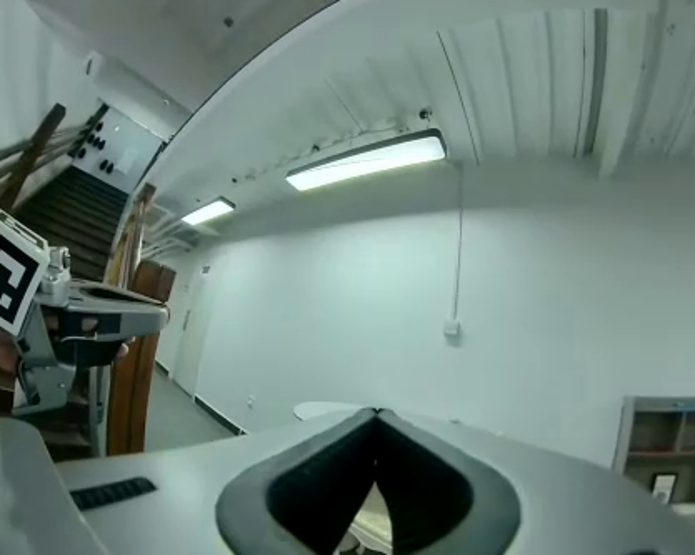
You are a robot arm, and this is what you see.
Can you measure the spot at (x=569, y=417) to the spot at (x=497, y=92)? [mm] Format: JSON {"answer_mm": 1811}
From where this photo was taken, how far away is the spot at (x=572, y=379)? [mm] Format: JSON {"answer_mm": 924}
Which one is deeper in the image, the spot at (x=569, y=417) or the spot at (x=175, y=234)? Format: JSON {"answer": "spot at (x=175, y=234)"}
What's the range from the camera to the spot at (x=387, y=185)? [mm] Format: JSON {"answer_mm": 2083}
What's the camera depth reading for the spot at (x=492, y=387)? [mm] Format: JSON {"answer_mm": 1155}
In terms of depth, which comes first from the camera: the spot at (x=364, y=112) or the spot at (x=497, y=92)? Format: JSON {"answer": "spot at (x=497, y=92)"}
